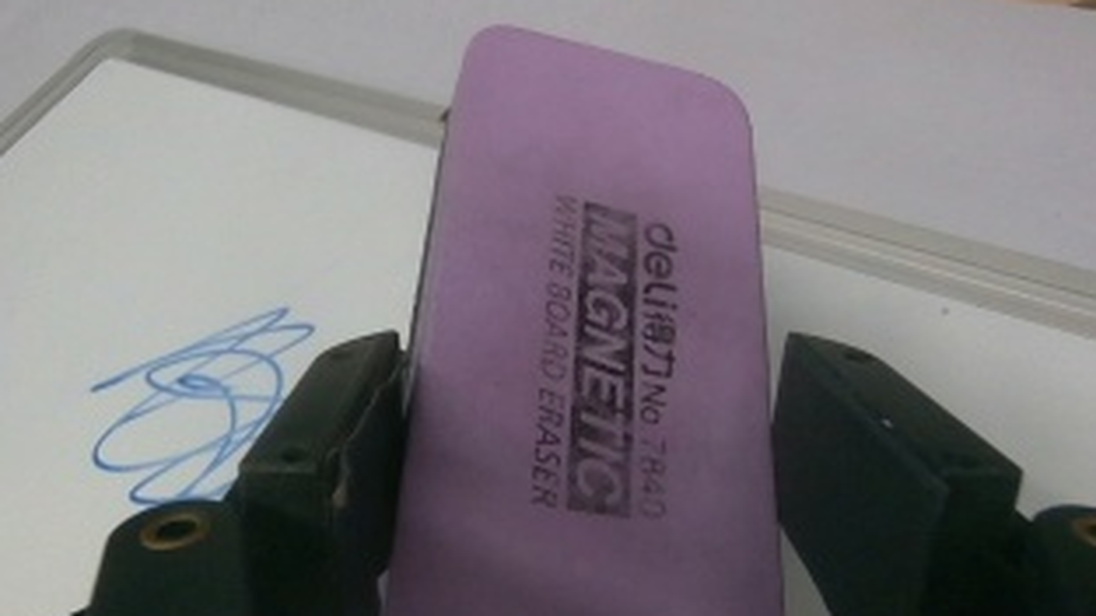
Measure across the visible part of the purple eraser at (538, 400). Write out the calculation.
Actual span: about 4.3 cm
Edges: (411, 400), (765, 400)
Span in pixels = 765 - 411 = 354 px
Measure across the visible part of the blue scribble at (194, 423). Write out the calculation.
Actual span: about 6.0 cm
Edges: (96, 464), (280, 388)
Span in pixels = sqrt((280 - 96)^2 + (464 - 388)^2) = 199 px
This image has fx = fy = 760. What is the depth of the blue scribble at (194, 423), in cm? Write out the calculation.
Depth = focal length * actual span / span in pixels = 760 * 6.0 / 199 = 22.9 cm
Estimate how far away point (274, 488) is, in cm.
6.7
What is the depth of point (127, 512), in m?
0.210
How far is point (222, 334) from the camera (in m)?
0.235
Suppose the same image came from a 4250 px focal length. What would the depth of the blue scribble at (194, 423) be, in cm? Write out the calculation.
Depth = focal length * actual span / span in pixels = 4250 * 6.0 / 199 = 128.1 cm
